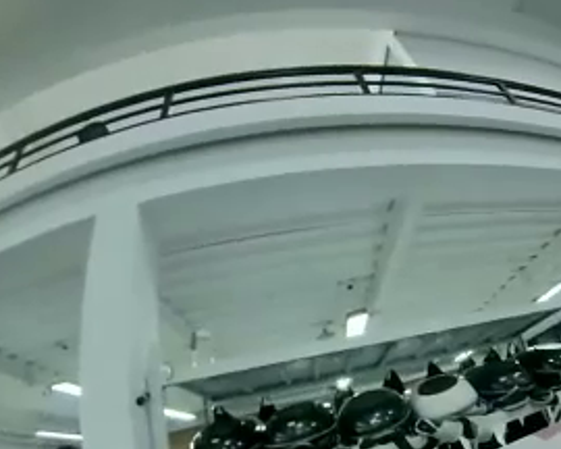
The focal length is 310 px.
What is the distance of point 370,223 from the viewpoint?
2.225 meters

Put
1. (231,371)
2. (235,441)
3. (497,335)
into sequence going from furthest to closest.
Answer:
1. (497,335)
2. (231,371)
3. (235,441)

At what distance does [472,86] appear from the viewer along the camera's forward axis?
2.436 m

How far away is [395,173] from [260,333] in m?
2.384

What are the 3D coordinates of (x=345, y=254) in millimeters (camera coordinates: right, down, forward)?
(502, 222, 2466)

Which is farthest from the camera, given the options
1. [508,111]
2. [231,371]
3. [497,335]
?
[508,111]

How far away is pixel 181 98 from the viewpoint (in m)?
2.481

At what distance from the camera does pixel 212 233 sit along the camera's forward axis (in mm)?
2141

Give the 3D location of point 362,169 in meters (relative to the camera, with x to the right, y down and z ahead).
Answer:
(0.372, -0.271, 1.517)

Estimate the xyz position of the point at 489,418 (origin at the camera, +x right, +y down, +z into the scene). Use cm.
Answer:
(72.4, 65.1, 79.0)

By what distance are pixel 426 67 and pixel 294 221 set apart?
6.841 ft

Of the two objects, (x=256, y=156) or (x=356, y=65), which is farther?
(x=356, y=65)

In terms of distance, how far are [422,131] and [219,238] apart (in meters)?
1.384

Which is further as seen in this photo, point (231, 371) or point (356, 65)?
point (356, 65)

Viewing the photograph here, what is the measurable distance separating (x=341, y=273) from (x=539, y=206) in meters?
1.813

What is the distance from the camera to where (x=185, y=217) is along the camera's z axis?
5.304 ft

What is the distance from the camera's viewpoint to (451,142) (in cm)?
159.3

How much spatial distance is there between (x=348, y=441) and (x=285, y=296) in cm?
193.8

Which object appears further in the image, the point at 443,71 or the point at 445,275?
the point at 445,275

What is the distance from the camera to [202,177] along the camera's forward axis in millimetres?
1536

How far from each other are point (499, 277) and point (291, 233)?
258.9 cm

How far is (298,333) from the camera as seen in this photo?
3.411 m

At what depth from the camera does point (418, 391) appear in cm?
102.5
